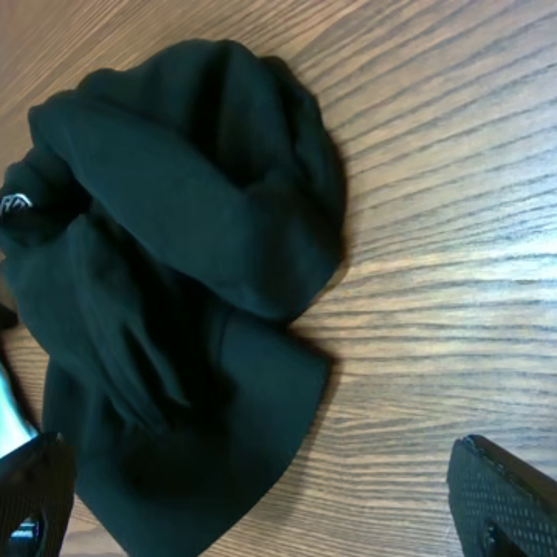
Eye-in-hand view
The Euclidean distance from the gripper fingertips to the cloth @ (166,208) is 0.146 m.
